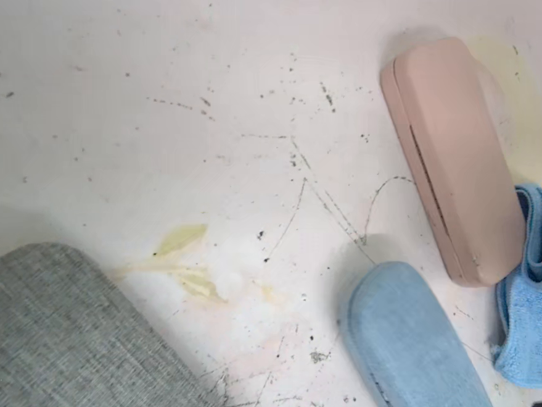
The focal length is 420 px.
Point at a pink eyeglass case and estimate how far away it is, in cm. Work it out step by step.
Location: (431, 86)
Edge pixels: (419, 46), (494, 283)
Size in the image = √((494 - 419)² + (283 - 46)²) = 249 px
Real size ≈ 16.1 cm
Distance from the camera = focal length · real size / size in the image = 420 · 16.1 / 249 = 27.2 cm
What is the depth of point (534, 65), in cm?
40.1
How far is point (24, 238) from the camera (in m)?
0.179
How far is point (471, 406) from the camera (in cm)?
25.8
